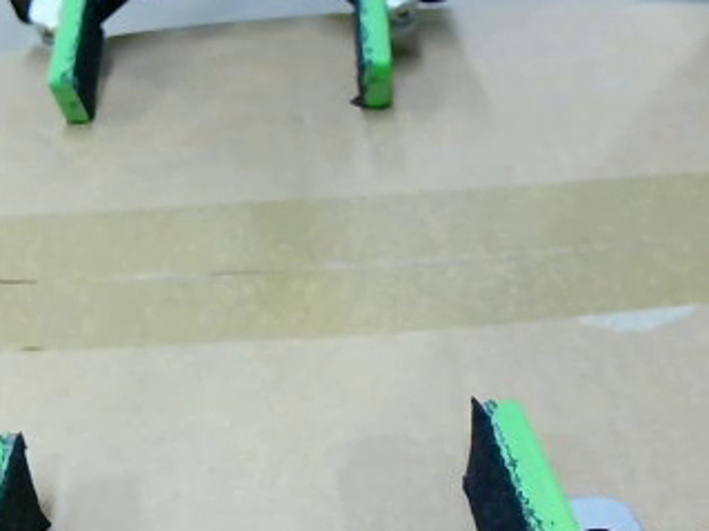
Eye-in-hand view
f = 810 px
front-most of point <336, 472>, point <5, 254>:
point <336, 472>
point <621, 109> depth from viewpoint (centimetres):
23.0
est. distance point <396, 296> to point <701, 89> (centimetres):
12.9
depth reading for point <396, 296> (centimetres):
18.0
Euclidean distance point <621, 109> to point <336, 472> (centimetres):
14.2
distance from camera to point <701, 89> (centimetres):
23.6
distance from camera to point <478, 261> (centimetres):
18.8
